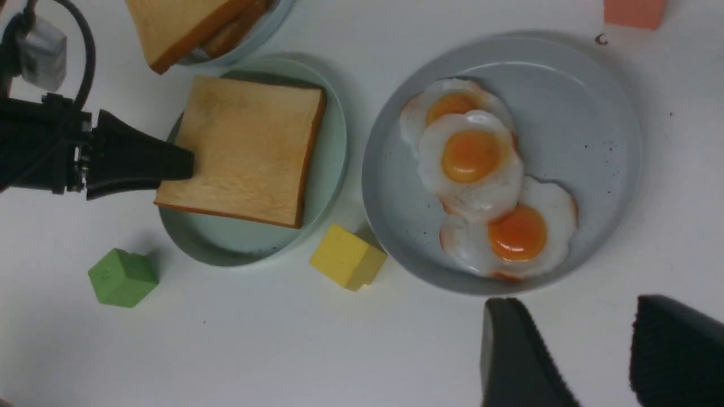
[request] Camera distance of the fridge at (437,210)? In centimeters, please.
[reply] Fridge not found
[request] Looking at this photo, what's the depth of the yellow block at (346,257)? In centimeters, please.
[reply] 35.0 centimeters
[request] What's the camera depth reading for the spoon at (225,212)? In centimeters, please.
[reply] Not in this picture
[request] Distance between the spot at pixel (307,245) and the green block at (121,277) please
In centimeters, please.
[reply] 15.9 centimeters
